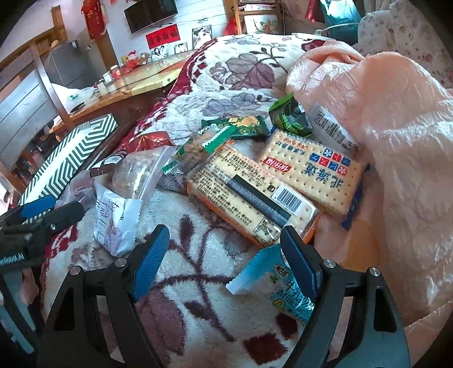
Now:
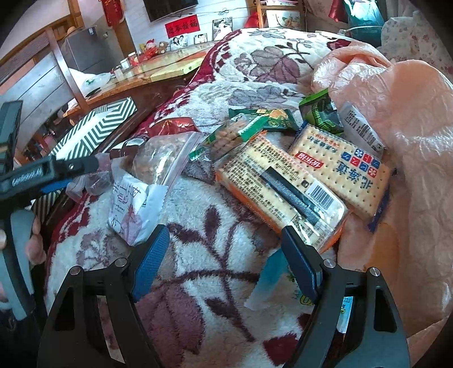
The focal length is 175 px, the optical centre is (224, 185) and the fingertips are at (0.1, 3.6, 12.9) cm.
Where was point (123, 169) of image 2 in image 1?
[103, 186]
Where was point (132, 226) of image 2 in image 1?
[114, 238]
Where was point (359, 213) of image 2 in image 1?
[332, 211]
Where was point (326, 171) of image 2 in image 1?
[294, 174]
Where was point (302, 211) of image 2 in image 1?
[269, 215]
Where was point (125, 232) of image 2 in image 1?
[108, 244]
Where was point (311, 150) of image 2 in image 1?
[279, 154]
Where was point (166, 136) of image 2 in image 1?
[142, 151]
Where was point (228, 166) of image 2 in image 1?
[197, 177]
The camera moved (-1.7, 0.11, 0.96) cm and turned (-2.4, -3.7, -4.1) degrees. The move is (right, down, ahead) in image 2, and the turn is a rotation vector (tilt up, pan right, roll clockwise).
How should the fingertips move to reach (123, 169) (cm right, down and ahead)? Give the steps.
Same point in image 1: (103, 186)
Lens distortion: too large to triangulate
Estimated depth ≈ 15.0 cm
Right of the camera ≈ -9.9 cm
Down from the camera ≈ -1.6 cm
From the fingertips = (right, down, depth) − fingertips = (-9.9, -1.6, 15.0) − (0.1, 3.6, 12.9) = (-10.0, -5.2, 2.1) cm
Would closing now pinch that exact spot? no
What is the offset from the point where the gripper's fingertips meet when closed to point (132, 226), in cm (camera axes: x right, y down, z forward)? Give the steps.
Same point in image 1: (114, 238)
Lens distortion: too large to triangulate
Estimated depth ≈ 12.1 cm
Right of the camera ≈ -7.2 cm
Down from the camera ≈ 3.3 cm
From the fingertips = (right, down, depth) − fingertips = (-7.2, 3.3, 12.1) − (0.1, 3.6, 12.9) = (-7.3, -0.3, -0.8) cm
Would closing now pinch that exact spot? no
